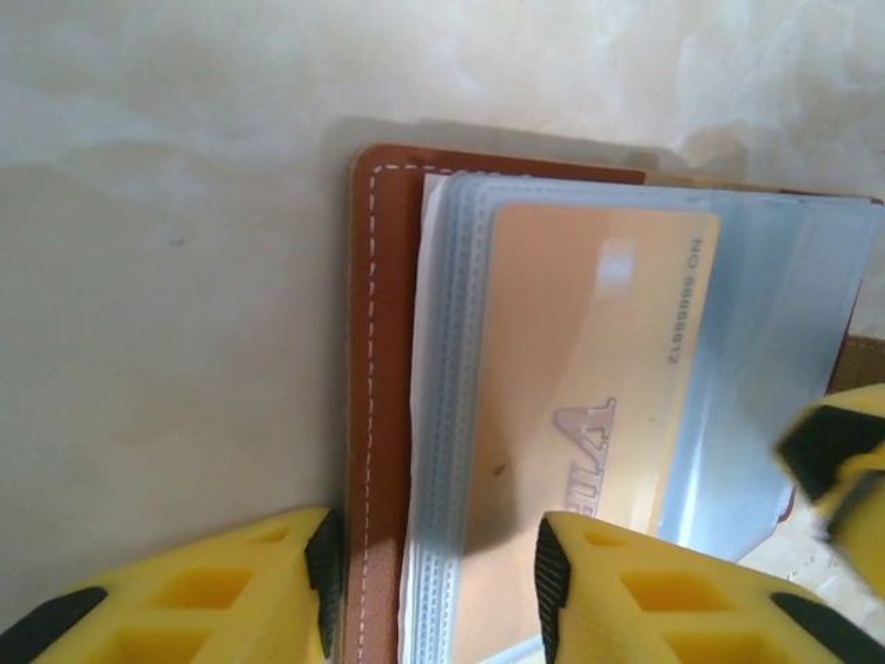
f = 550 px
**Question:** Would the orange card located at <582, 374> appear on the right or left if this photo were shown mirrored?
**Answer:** left

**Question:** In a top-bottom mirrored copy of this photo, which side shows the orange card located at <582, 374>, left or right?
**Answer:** right

